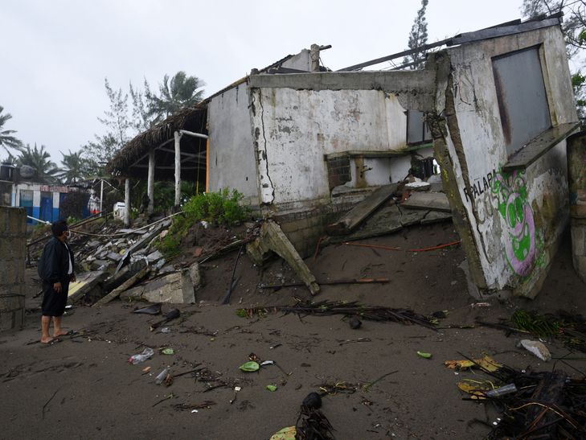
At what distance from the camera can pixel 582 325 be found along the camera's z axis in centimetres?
385

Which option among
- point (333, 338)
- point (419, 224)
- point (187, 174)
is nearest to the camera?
point (333, 338)

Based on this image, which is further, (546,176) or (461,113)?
(546,176)

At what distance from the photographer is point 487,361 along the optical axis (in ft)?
9.77

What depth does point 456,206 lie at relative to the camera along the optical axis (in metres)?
3.82

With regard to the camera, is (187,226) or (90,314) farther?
(187,226)

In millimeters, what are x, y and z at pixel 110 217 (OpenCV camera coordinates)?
(-7962, -108, 14965)

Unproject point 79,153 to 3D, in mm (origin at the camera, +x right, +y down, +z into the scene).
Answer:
(-20657, -6472, 33171)

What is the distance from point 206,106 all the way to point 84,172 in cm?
2511

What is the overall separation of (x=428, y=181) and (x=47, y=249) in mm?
8364

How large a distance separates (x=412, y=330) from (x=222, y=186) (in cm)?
675

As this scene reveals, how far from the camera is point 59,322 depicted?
428 centimetres

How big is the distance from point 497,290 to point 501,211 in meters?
0.94

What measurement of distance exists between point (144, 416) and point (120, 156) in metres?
11.2

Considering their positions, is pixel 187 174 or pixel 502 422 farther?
pixel 187 174

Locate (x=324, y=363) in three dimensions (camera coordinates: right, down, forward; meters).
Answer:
(0.28, 1.29, 3.14)

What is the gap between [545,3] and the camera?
38.2 ft

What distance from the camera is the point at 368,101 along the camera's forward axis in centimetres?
859

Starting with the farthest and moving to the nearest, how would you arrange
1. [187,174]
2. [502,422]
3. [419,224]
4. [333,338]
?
[187,174], [419,224], [333,338], [502,422]

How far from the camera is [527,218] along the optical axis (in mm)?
4694

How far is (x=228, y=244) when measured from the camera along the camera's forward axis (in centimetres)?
685

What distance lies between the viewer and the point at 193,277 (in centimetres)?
627

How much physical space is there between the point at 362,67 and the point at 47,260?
910 cm
